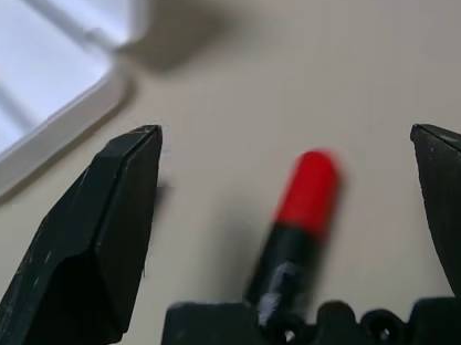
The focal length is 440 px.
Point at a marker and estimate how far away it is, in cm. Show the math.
Position in the image: (302, 220)
Edges: (271, 230), (320, 249)
Span in the image = √((320 − 271)² + (249 − 230)²) = 53 px
Real span ≈ 1.7 cm
Distance from the camera = focal length × real span / span in the image = 440 × 1.7 / 53 = 14.1 cm
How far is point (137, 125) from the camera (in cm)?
18.5
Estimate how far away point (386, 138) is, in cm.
17.4
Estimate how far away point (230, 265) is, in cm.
14.8
